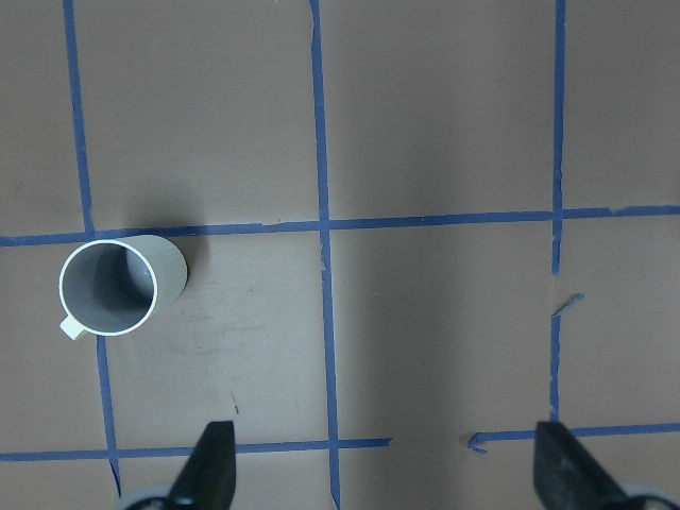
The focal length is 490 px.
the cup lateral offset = 248 millimeters to the left
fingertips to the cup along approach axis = 349 millimeters
